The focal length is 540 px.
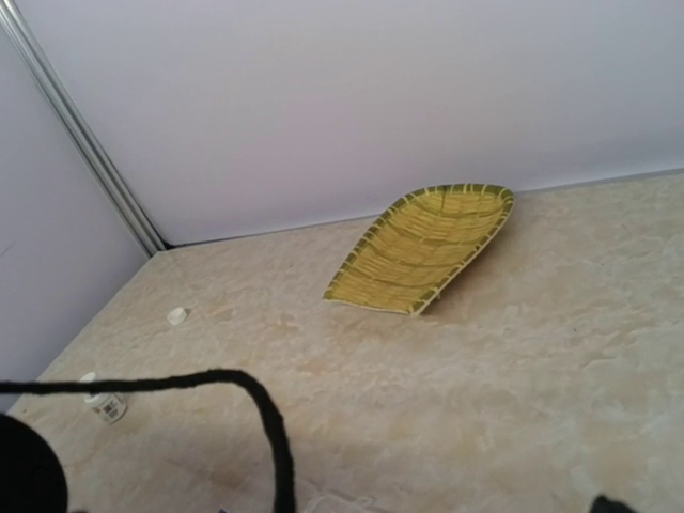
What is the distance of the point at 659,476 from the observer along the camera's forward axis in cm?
29.3

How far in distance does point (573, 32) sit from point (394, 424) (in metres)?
0.43

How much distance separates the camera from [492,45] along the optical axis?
1.861 feet

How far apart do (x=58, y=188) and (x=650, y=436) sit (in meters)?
0.94

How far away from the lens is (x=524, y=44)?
55.1cm

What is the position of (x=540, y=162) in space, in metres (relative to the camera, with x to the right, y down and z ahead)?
(0.245, -0.113, 0.629)

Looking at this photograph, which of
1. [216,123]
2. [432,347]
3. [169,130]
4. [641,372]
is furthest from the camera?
[169,130]

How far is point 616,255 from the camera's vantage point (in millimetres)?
472

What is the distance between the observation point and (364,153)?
2.394 ft

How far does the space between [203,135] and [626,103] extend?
60.0 centimetres

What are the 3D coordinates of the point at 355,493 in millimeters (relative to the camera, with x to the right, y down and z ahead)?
(14, 176, 386)

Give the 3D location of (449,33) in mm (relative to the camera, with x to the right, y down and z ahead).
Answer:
(126, -250, 579)

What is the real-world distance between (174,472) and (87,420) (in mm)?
209

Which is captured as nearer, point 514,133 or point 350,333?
point 350,333

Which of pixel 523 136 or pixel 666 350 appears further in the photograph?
pixel 523 136

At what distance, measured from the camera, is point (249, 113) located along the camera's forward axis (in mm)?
766

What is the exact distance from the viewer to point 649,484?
0.958 ft

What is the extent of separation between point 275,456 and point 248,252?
420 mm

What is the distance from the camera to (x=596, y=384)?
37.1 centimetres

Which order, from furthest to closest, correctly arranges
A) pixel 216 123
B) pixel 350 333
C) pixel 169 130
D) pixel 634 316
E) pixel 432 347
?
pixel 169 130 → pixel 216 123 → pixel 350 333 → pixel 432 347 → pixel 634 316

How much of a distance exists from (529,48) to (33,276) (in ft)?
2.68

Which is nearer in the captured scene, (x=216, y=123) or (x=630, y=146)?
(x=630, y=146)

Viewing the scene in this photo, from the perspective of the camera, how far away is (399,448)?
1.330 ft
